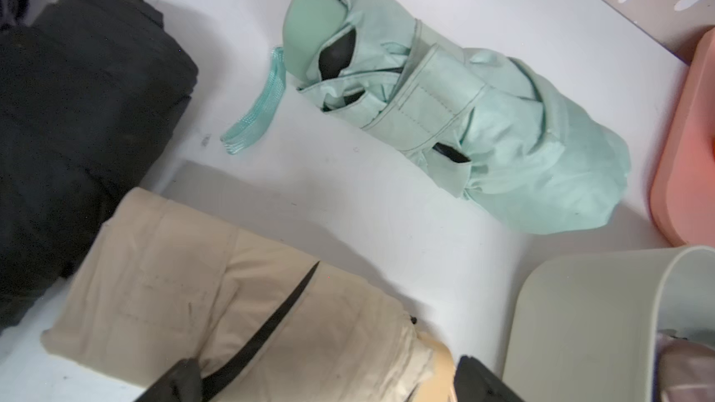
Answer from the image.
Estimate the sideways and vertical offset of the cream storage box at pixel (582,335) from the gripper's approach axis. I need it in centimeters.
The gripper should go 13.1 cm to the right and 3.0 cm down.
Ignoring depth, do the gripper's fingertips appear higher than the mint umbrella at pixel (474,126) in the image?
Nope.
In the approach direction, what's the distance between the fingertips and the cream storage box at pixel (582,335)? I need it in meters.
Around 0.039 m forward.
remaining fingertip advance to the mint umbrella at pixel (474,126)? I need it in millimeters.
71 mm more.
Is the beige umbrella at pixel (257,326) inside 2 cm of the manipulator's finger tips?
Nope.
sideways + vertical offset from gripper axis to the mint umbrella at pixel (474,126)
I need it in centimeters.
To center the mint umbrella at pixel (474,126) on the tool axis, the gripper moves 6.8 cm to the right and 6.2 cm up.
